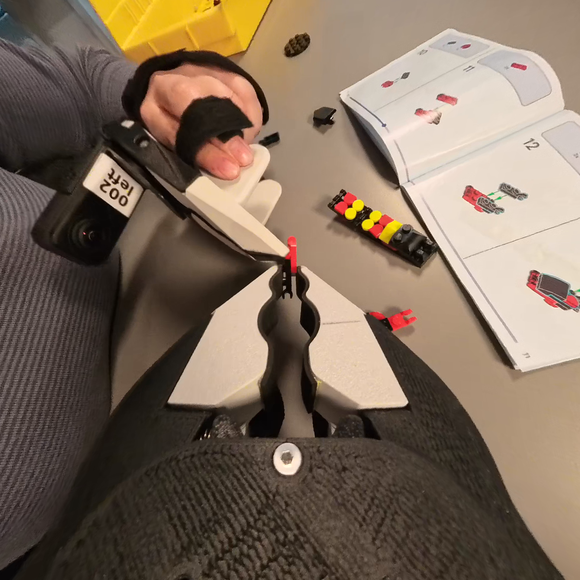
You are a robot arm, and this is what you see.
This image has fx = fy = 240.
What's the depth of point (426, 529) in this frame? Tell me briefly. Around 41 mm.
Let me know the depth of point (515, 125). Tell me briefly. Point (515, 125) sits about 159 mm away.
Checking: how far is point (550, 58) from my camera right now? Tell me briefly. Point (550, 58) sits about 170 mm away.
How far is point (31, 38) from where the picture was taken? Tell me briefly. Roughly 1739 mm from the viewpoint.
